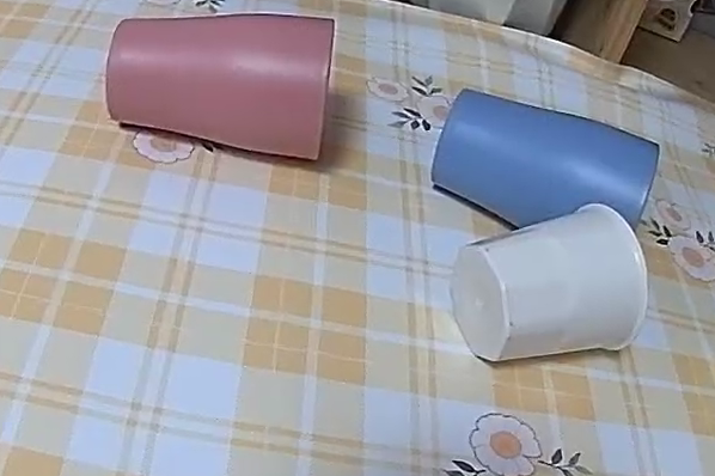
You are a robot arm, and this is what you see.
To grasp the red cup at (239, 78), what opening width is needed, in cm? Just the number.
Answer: 6
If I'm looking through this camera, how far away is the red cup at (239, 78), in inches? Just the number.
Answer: 13
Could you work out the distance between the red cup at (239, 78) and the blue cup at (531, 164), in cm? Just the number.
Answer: 14
